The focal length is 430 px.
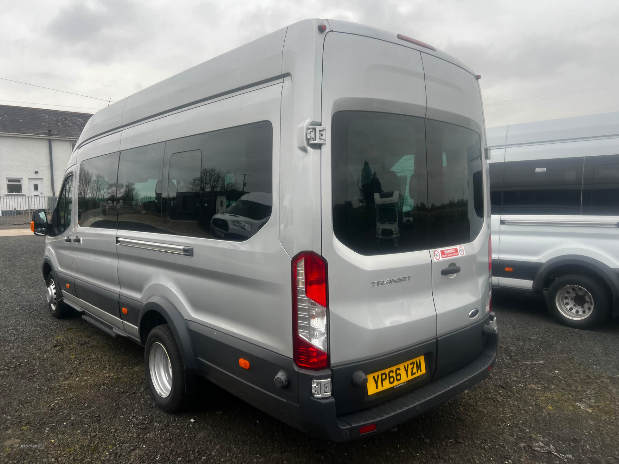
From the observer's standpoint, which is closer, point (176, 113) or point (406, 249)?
point (406, 249)

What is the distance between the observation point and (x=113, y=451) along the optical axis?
9.04ft

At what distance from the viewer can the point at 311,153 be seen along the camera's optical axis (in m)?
2.10

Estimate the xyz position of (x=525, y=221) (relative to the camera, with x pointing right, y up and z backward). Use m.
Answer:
(2.78, 0.13, -5.56)

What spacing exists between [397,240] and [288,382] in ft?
3.18

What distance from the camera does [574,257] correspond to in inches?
200

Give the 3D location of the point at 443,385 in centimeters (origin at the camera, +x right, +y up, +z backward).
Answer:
(81, -92, -260)

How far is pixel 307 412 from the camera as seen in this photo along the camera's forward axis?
2115mm

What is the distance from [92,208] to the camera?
4320 mm

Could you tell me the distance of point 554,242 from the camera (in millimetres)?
5309

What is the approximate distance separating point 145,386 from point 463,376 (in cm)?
260

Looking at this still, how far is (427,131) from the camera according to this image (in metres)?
2.64

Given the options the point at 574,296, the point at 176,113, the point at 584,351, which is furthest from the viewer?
the point at 574,296

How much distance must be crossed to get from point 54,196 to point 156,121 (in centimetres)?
2669

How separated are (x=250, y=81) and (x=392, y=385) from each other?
190 cm

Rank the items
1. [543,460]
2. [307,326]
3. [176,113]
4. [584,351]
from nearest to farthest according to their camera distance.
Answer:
[307,326] < [543,460] < [176,113] < [584,351]

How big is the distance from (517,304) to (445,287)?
4389 millimetres

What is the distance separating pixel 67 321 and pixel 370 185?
16.4 feet

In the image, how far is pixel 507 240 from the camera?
573cm

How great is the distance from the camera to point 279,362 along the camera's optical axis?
224 centimetres

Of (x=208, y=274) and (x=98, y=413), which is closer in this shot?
(x=208, y=274)

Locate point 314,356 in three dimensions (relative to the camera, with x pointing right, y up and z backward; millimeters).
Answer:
(23, -618, -2133)

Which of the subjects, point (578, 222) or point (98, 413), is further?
point (578, 222)
